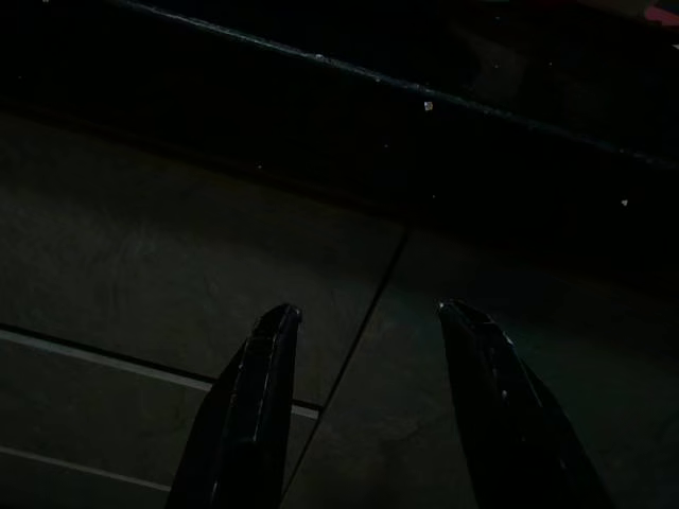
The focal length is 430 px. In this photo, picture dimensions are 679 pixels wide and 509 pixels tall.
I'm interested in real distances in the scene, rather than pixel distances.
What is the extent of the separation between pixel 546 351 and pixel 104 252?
0.243 metres

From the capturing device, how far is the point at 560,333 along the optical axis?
0.725 ft

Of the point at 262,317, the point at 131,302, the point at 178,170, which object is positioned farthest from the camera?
the point at 131,302

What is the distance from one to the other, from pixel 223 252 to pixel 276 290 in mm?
34

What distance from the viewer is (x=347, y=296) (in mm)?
225

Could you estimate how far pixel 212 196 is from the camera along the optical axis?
19.3 cm

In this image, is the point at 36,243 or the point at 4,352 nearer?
the point at 36,243

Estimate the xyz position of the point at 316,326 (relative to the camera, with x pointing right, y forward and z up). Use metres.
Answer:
(-0.015, 0.243, -0.042)

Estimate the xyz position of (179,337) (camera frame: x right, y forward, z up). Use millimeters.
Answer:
(-102, 267, -54)

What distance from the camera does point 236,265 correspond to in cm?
21.9

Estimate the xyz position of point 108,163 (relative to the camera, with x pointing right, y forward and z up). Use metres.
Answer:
(-0.103, 0.188, 0.039)

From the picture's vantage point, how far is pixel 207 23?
0.438ft

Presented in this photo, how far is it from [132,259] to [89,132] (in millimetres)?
72

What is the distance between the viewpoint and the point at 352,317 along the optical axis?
0.778ft

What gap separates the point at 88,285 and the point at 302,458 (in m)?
0.218

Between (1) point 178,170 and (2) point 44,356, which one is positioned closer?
(1) point 178,170

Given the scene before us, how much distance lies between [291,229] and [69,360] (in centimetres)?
22.0

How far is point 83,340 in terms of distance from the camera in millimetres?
286

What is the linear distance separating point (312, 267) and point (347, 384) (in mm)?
103

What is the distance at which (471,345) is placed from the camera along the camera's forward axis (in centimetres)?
9.1

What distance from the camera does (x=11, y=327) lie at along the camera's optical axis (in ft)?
0.964

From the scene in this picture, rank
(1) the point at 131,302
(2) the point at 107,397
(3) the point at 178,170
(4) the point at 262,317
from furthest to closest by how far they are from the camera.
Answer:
(2) the point at 107,397
(1) the point at 131,302
(3) the point at 178,170
(4) the point at 262,317

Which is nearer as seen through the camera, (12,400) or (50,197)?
(50,197)
